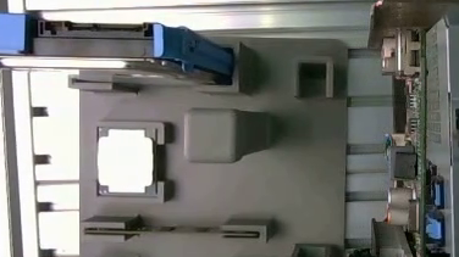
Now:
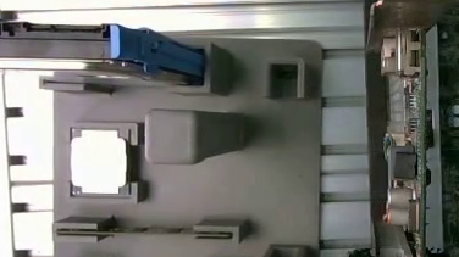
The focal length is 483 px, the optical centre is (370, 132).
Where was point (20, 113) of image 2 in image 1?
[44, 113]
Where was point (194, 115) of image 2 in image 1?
[234, 113]
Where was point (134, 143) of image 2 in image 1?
[161, 142]
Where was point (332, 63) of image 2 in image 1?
[358, 63]
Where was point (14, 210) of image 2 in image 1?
[39, 209]
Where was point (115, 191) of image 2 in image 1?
[141, 191]
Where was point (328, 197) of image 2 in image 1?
[354, 197]
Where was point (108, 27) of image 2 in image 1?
[150, 26]
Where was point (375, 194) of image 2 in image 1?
hidden
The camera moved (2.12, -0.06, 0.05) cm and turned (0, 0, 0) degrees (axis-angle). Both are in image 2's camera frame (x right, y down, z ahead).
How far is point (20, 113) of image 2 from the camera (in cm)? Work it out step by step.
Same point in image 1: (44, 113)
Lens distortion: too large to triangulate
Estimated depth ≈ 39.8 cm
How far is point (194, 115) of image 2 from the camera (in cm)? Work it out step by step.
Same point in image 1: (234, 113)
Lens distortion: small
With the camera's turn undone = (234, 113) rotated by (0, 0, 0) degrees = (234, 113)
Parallax in x = 234 - 194 = 40 px
Pixels from centre = 234 - 370 = -136 px
Depth = (focal length × move right - pixels from centre × move ahead) / parallax = (483 × 2.12 - (-136) × 0.05) / 40 = (1023.96 - (-6.8)) / 40 = 1030.76 / 40 = 25.8 cm
